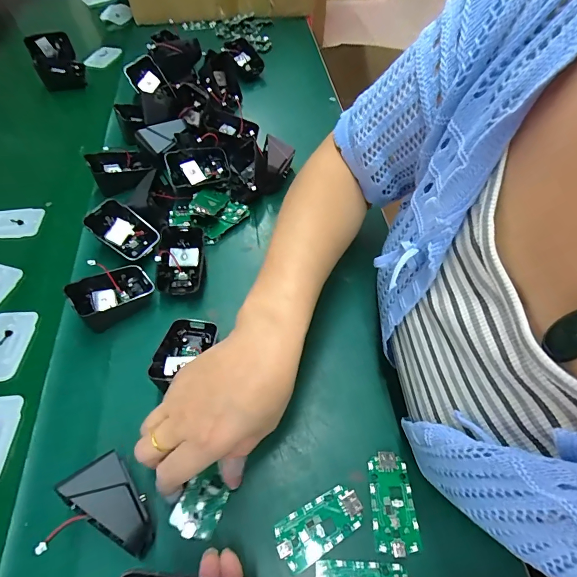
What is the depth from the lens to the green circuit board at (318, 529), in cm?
25.3
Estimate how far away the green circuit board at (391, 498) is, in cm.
26.0
